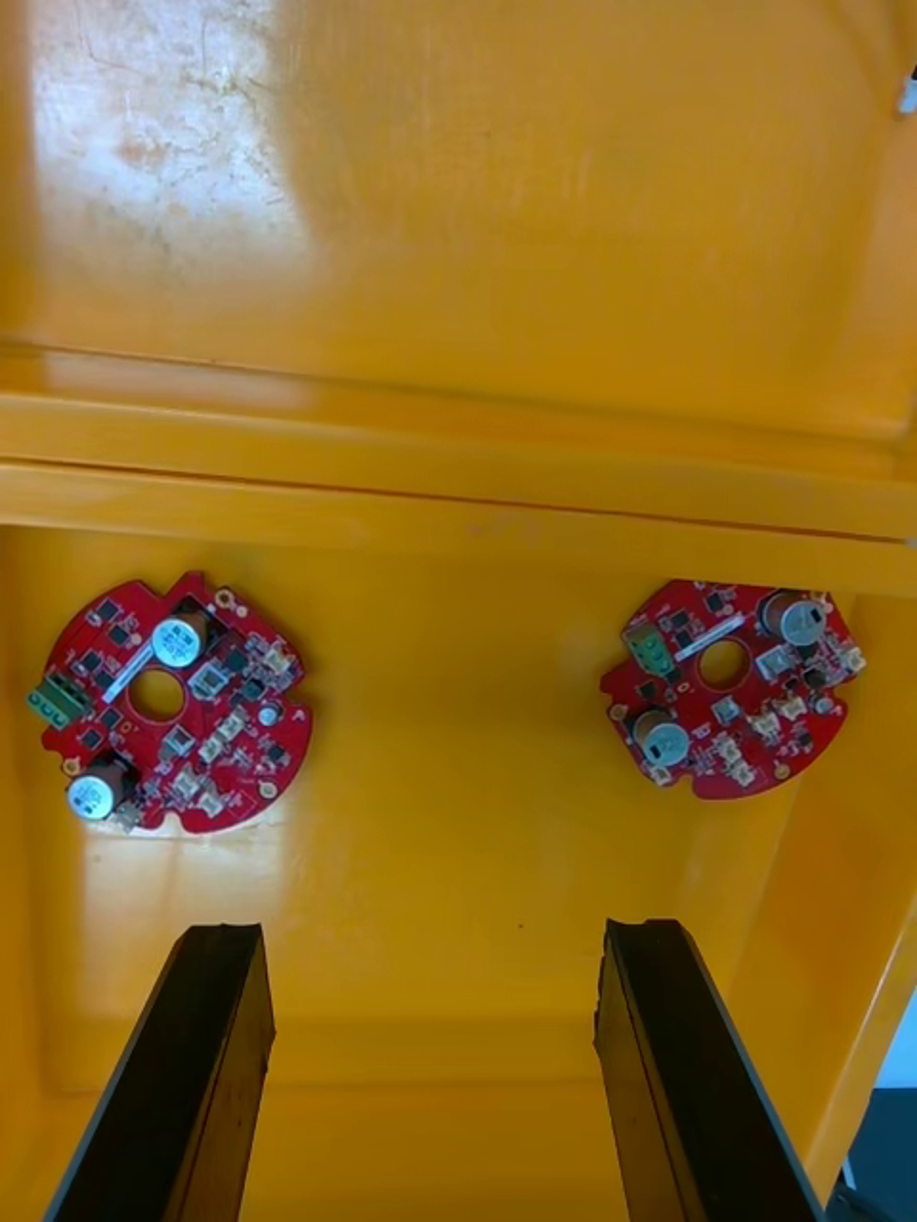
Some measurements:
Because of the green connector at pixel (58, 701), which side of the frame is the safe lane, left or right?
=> right
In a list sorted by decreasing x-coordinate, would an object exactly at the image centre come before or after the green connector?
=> before
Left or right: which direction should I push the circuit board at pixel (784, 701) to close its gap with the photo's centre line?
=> left
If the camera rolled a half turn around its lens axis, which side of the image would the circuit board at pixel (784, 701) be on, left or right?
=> left
